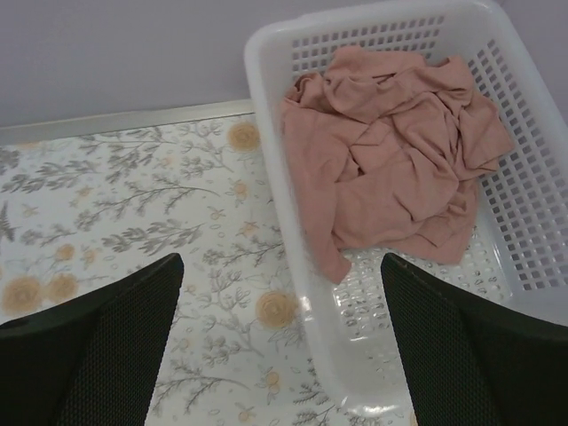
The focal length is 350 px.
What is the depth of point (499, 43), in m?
0.34
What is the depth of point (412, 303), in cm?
11.4
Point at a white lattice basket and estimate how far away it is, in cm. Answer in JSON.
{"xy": [513, 265], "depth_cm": 36.0}
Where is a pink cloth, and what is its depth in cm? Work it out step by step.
Location: (391, 135)
Endpoints: (383, 51), (417, 255)
Apparent span = √((417 - 383)² + (255 - 51)²) = 207 px
Actual span ≈ 22.1 cm
Distance = focal length · actual span / apparent span = 350 · 22.1 / 207 = 37.4 cm
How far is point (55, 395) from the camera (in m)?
0.07
